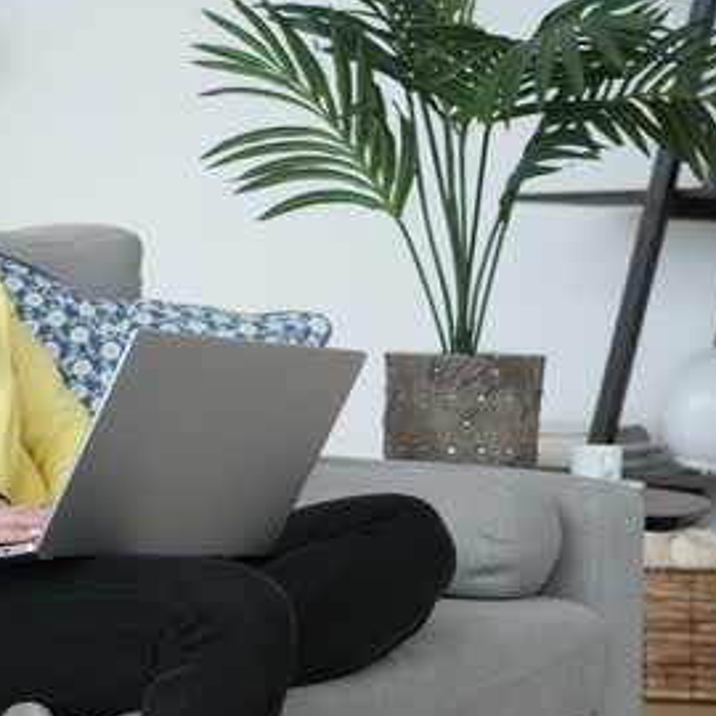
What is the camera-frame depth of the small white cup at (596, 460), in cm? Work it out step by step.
Opposite edges: (570, 462), (623, 462)
Actual size across the view ≈ 7.6 cm
Size in the image = 623 − 570 = 53 px
Focal length ≈ 2200 px
Depth = focal length × actual size ÷ size in the image = 2200 × 7.6 ÷ 53 = 315.5 cm
